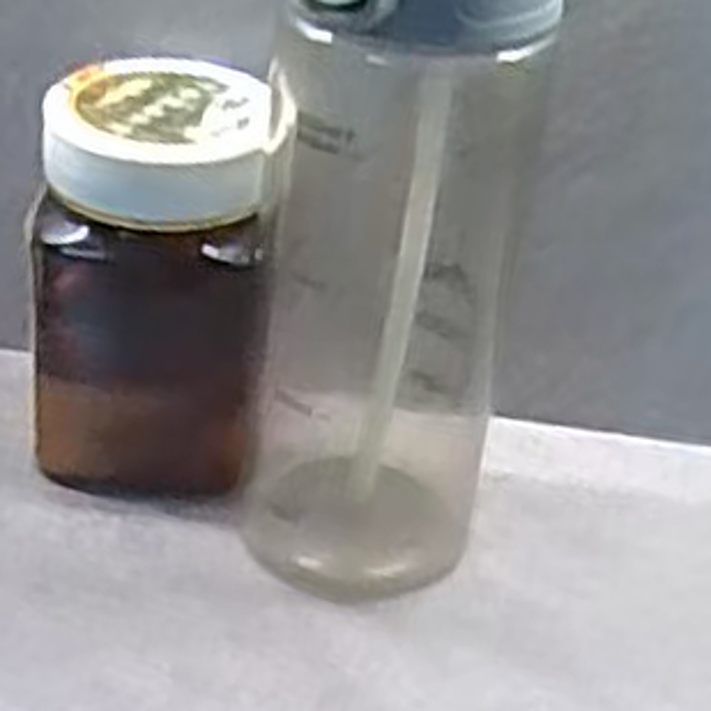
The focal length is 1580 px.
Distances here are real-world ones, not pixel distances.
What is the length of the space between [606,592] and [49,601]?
0.160 metres

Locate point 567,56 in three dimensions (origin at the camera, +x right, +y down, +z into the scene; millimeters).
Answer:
(61, -86, 468)

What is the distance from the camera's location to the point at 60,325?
1.486ft

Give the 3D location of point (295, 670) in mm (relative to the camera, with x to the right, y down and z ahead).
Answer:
(-16, 84, 417)

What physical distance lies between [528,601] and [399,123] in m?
0.141

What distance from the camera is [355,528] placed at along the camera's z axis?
0.461 metres

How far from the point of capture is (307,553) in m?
0.458

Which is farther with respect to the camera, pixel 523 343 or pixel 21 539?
pixel 523 343

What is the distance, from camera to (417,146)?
42.3 centimetres

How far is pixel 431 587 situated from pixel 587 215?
0.126m

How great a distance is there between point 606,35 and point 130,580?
207 millimetres

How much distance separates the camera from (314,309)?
0.429 meters

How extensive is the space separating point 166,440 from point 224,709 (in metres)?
0.093

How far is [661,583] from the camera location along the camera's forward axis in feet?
1.530

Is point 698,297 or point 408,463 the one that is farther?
point 698,297

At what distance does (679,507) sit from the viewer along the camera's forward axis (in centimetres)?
49.8

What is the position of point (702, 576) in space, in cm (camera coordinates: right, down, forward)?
(10.1, 6.5, 47.1)

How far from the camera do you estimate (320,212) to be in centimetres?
41.9

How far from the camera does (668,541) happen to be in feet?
1.582

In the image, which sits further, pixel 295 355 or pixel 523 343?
pixel 523 343

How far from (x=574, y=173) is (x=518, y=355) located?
6.5cm
